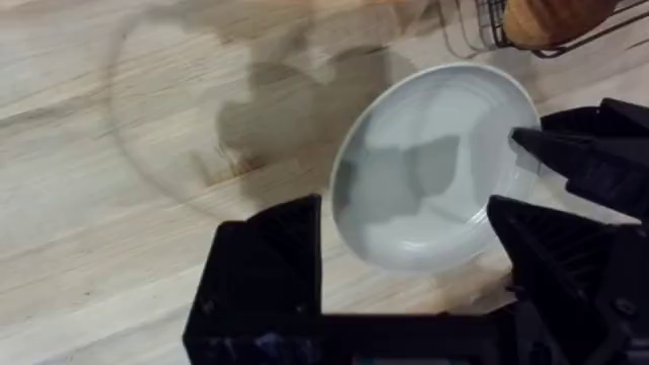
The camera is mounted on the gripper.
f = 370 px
Q1. what is distance of the plate near 431,167 to the camera
A1. approx. 293 mm

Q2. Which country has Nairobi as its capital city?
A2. Nairobi is the capital city of Kenya.

Q3. camera to the point at 410,148 longer than camera to the point at 268,202?
A3. no

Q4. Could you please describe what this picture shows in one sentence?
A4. A black gripper is positioned around a pale, shallow dish, with shadows cast nearby and part of a wire holder containing a brown, rounded item at the upper right.

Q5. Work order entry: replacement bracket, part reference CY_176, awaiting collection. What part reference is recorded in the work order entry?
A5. CY_176

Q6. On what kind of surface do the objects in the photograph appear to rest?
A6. A light wood-grain surface

